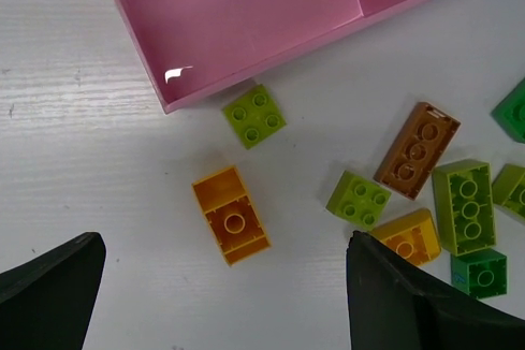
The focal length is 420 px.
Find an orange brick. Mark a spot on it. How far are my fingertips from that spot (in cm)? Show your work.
Where the fingertips would meet: pixel (208, 244), depth ≈ 14.9 cm
Orange brick: pixel (417, 149), depth ≈ 30.4 cm
Forward = object depth - fingertip depth = 30.4 - 14.9 = 15.5 cm
Right of the fingertips ≈ 14.5 cm
Down from the fingertips ≈ -5.1 cm
Total distance = sqrt(forward^2 + right^2 + down^2) = sqrt(15.5^2 + 14.5^2 + (-5.1)^2) = 21.8 cm
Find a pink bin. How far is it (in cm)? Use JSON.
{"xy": [219, 8], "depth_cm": 27.3}
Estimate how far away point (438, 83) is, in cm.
29.9
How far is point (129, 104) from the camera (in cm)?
28.5
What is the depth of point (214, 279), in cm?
31.9
